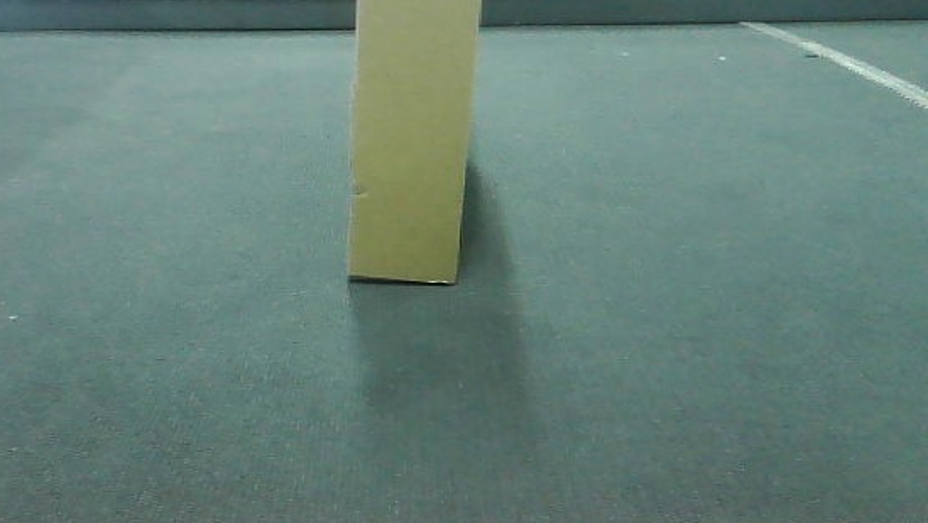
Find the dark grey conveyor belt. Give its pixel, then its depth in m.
(98, 217), 0.528 m
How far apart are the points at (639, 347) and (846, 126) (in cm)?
43.8
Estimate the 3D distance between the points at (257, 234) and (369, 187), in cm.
12.7
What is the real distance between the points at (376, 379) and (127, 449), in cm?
10.0
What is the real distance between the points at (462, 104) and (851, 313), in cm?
20.5
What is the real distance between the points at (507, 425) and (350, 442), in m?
0.059
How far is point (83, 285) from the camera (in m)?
0.433
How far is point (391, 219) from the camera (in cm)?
39.6
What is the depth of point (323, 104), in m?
0.782
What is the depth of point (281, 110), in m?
0.764
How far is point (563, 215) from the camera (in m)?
0.503
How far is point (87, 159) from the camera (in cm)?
63.8
